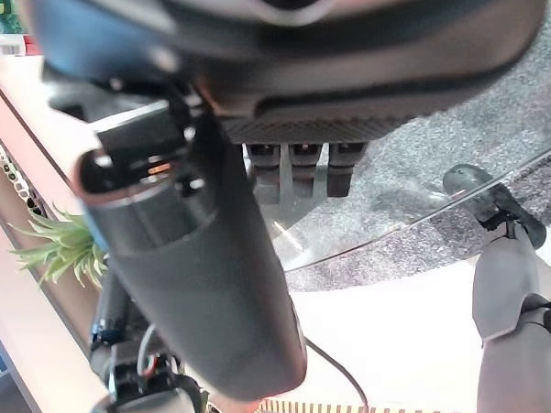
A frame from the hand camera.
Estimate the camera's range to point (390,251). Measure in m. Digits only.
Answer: 0.747
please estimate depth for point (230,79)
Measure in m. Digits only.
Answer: 0.052
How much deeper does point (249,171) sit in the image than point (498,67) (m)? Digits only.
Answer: 0.107
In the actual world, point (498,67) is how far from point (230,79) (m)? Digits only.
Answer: 0.046
